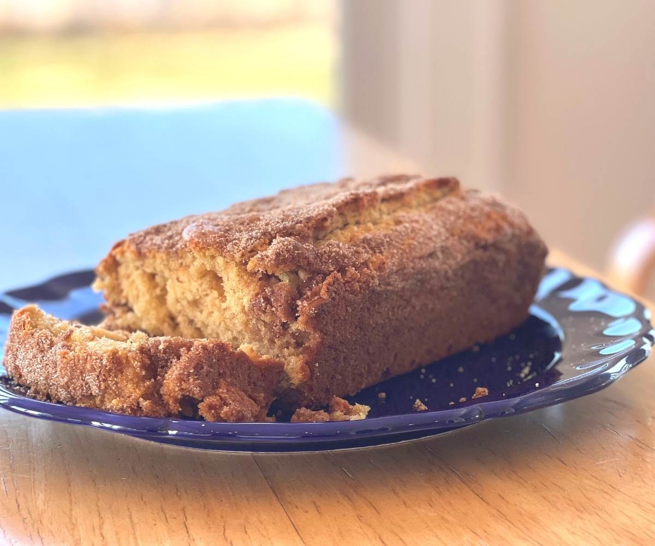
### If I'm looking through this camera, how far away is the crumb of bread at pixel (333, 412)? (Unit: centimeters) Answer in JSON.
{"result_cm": 50.8}

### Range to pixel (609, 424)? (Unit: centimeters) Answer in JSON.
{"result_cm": 51.0}

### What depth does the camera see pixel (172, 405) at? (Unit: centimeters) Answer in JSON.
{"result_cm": 47.9}

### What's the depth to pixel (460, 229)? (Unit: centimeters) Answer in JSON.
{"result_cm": 59.1}

